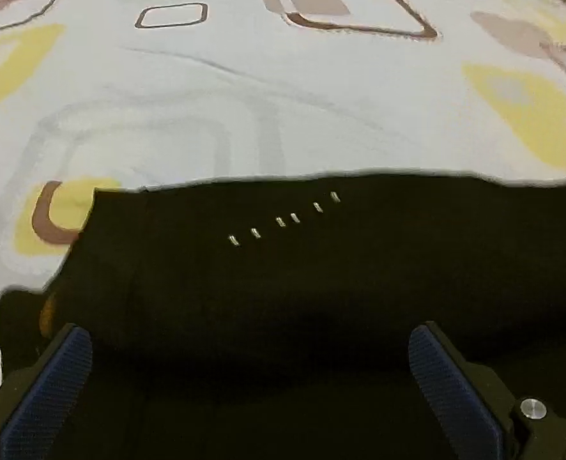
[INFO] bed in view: YES.
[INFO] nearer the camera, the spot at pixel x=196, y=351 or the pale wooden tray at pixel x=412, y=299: Not in this picture.
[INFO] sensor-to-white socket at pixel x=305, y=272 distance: Not in this picture.
